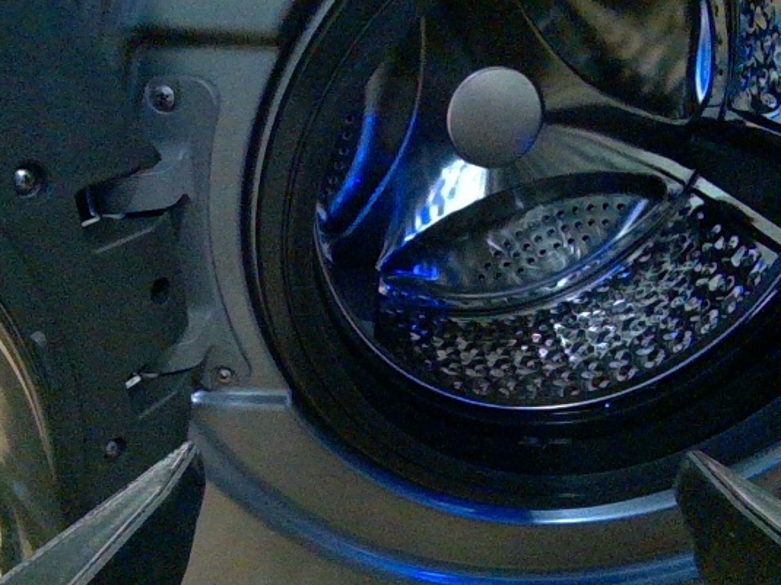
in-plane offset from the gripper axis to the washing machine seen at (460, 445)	Right 47 mm; down 194 mm
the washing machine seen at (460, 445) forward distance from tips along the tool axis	249 mm
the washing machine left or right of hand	Right
